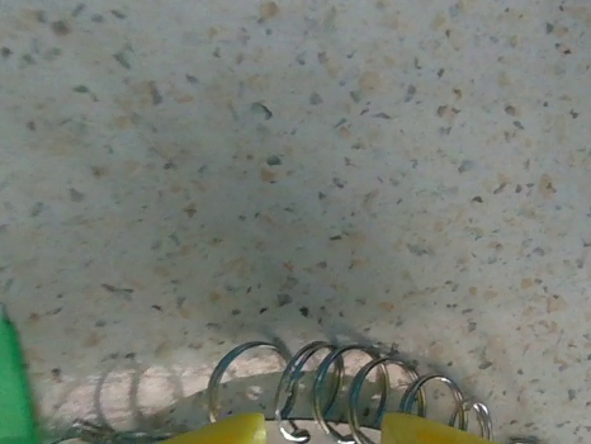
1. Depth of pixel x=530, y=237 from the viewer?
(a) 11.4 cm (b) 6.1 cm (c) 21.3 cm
a
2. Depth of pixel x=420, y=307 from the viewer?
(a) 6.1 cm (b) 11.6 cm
b
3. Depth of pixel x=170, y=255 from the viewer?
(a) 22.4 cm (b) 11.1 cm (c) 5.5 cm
b
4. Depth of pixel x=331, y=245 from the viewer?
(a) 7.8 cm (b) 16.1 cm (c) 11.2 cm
c
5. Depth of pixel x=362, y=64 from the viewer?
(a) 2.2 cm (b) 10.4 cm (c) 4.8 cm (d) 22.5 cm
b
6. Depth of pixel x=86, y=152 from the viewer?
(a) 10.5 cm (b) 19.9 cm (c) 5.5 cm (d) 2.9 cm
a
